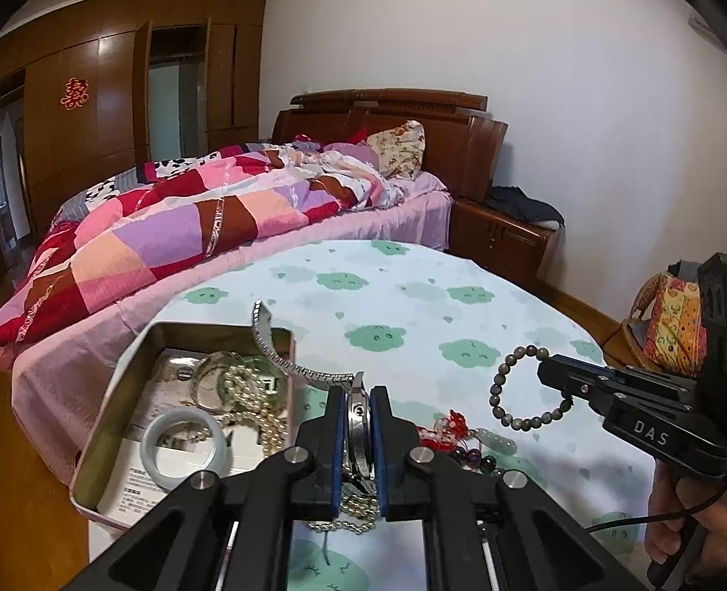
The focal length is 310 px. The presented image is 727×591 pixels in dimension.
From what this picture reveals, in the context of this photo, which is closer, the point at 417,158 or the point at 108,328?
the point at 108,328

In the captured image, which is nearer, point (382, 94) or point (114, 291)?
point (114, 291)

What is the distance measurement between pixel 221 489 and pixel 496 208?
160.4cm

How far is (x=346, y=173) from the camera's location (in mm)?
1276

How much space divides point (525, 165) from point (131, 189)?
7.202ft

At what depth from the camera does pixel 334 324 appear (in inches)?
13.75

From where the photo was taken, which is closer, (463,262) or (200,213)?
(463,262)

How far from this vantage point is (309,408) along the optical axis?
0.250 meters

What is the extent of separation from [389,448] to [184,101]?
13.227 ft

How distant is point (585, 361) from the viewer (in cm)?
29.7

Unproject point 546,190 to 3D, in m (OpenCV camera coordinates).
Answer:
(1.013, -0.599, 1.408)

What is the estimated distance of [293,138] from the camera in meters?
2.307

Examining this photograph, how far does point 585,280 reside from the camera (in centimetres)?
141.1

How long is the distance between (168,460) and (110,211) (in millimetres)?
971

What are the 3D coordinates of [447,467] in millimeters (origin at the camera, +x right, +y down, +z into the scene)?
(23, 45, 69)

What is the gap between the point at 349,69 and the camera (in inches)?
76.79

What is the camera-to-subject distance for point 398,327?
352 mm

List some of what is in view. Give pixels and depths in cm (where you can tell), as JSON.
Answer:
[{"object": "open rectangular metal tin", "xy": [103, 421], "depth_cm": 14.8}, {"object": "brown wardrobe wall", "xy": [103, 98]}, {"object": "wristwatch", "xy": [358, 424], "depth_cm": 9.7}, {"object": "wooden nightstand", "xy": [500, 232], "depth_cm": 134.7}, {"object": "clear greenish bangle", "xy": [221, 383]}, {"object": "red paper ornament", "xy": [74, 94]}]
